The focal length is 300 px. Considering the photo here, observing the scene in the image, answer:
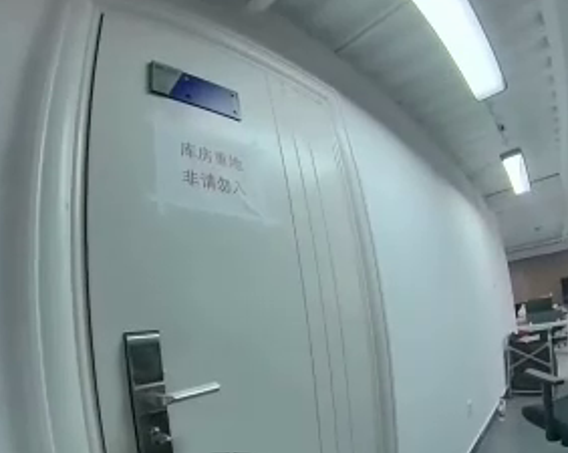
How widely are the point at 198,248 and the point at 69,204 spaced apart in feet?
0.915

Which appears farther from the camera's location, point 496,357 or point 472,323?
point 496,357

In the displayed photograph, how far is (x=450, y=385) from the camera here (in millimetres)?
1462

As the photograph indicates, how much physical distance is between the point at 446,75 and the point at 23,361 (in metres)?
2.460

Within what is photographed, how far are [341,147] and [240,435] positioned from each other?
1.089 m

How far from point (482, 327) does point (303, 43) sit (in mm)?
2344

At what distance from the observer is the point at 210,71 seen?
89.5cm

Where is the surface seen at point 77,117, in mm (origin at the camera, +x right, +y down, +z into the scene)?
(-414, -252, 563)

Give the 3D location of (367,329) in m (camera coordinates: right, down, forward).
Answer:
(0.297, 0.341, 1.004)

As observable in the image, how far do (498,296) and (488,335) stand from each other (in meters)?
0.844

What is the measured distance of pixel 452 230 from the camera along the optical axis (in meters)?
2.143

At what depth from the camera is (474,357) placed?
190.4cm

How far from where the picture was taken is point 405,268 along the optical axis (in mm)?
1368

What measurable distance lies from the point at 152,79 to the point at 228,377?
747 millimetres

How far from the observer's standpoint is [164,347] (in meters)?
0.515

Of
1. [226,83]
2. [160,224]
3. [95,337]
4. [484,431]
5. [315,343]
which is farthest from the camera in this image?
[484,431]

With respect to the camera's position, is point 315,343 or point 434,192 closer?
point 315,343

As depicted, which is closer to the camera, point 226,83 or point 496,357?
point 226,83

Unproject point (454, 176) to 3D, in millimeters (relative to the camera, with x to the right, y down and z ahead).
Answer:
(1534, -508, 2733)

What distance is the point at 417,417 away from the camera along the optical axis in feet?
3.679

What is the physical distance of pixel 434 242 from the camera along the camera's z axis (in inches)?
69.17

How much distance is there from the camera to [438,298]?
1580mm

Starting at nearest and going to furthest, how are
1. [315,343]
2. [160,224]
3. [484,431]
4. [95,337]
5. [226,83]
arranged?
[95,337] < [160,224] < [315,343] < [226,83] < [484,431]
